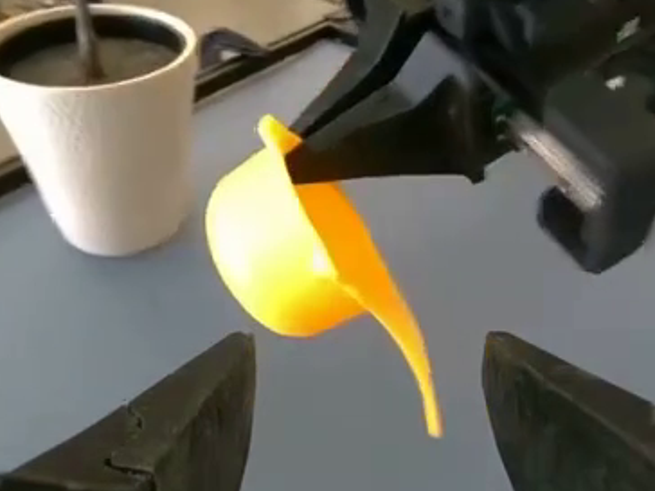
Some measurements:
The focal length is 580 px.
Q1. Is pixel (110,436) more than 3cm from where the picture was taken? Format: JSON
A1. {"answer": true}

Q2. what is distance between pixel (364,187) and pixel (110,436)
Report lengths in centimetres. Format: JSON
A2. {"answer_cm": 43.6}

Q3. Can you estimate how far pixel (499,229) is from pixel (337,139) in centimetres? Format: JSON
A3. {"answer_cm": 28.6}

